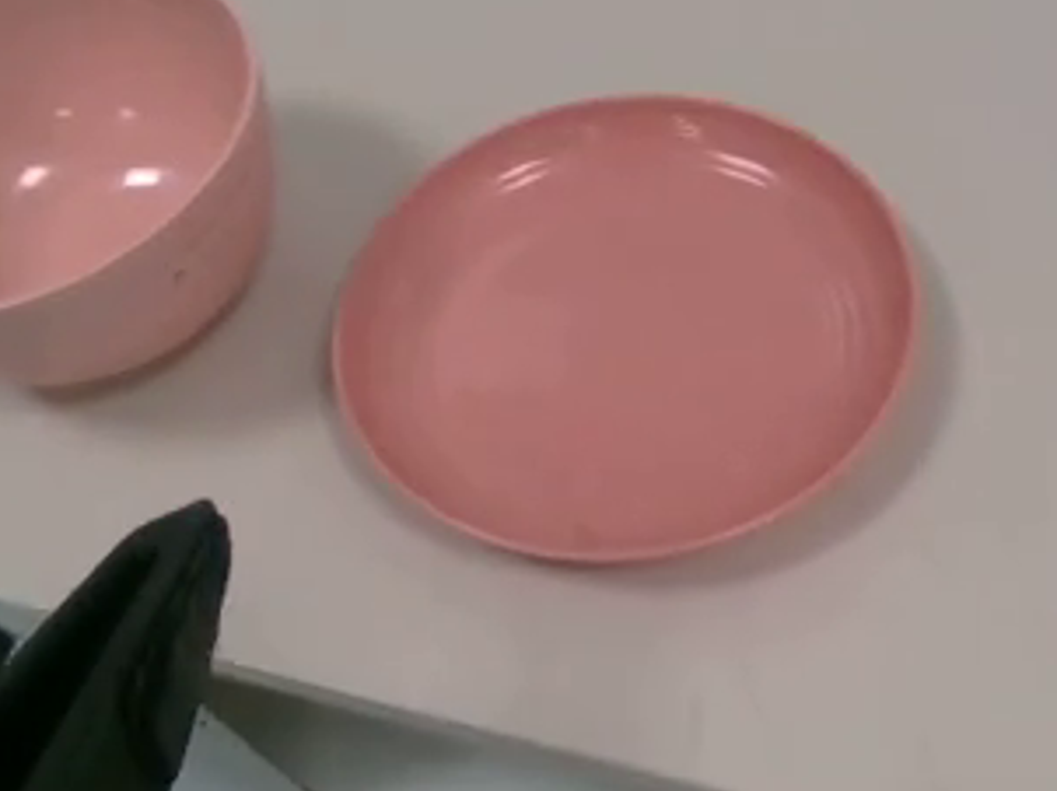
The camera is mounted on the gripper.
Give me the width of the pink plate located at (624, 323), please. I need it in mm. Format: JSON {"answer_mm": 168}
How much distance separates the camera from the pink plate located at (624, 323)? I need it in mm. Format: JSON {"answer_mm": 347}
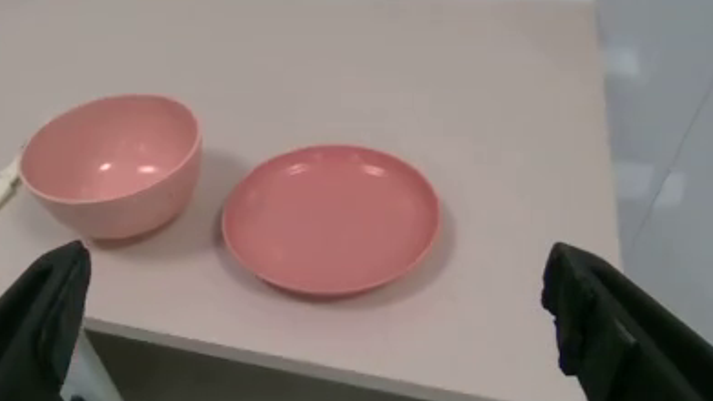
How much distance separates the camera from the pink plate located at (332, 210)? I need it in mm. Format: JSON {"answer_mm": 487}
